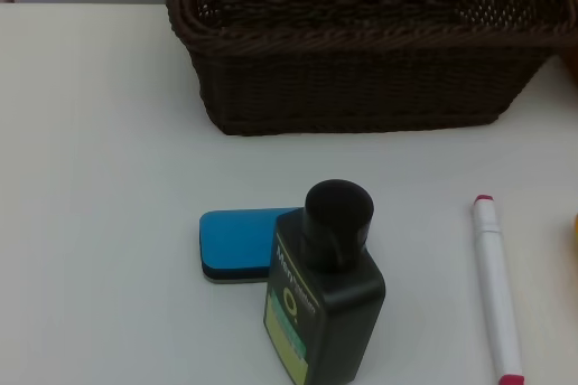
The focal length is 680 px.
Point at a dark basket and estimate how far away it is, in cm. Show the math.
Pixel: (370, 68)
Opposite edges: (194, 68), (540, 68)
Apparent size = 540 - 194 = 346 px
Actual size ~ 24.9 cm
Distance = focal length * actual size / apparent size = 680 * 24.9 / 346 = 48.9 cm
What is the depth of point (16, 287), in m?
0.435
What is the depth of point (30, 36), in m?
0.579
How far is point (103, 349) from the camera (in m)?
0.412
